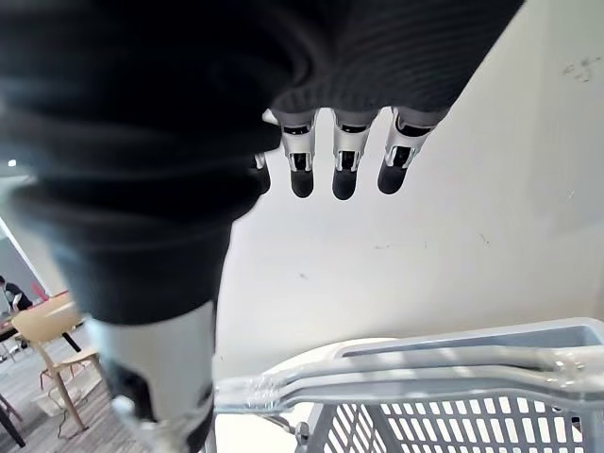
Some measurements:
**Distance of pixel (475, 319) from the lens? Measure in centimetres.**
59.4

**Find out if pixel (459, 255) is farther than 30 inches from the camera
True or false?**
False.

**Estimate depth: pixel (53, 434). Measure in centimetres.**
169.3

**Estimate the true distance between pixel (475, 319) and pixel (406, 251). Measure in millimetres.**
205

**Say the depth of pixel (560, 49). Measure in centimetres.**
43.7

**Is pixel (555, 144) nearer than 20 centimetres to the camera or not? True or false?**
False.

